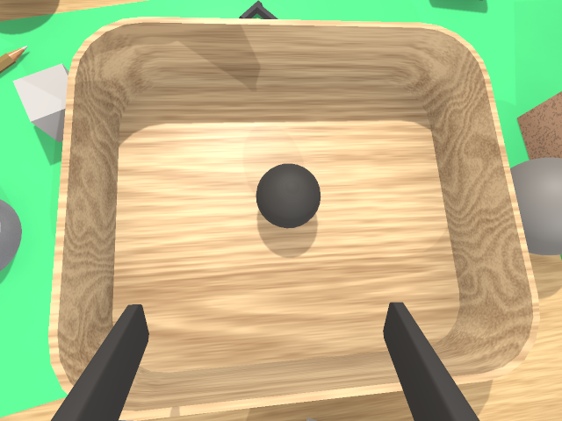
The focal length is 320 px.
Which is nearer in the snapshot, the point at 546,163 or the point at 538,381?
the point at 546,163

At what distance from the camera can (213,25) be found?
191 mm

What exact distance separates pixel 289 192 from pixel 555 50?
298 millimetres

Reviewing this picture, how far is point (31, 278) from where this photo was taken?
0.210 meters

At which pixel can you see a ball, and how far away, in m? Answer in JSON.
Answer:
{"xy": [288, 196], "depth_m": 0.192}

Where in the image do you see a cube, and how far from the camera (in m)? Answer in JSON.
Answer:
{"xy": [46, 99], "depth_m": 0.204}

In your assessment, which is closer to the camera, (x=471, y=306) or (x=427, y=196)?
(x=471, y=306)

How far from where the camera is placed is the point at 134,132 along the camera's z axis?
0.234 meters

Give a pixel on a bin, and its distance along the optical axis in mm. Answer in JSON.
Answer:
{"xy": [250, 281], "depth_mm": 220}

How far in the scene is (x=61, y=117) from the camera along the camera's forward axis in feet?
0.688

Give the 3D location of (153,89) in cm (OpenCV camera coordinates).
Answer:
(-9.6, -9.2, 24.3)

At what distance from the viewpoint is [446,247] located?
24.0 cm

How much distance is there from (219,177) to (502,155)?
0.182 m

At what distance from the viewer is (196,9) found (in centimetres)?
26.4

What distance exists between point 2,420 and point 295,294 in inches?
7.56

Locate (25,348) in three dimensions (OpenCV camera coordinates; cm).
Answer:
(-16.0, 8.7, 20.1)

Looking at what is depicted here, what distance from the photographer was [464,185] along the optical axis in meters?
0.222

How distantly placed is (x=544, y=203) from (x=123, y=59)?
27.6 cm

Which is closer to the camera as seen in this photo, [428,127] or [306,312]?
[306,312]

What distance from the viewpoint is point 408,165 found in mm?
251
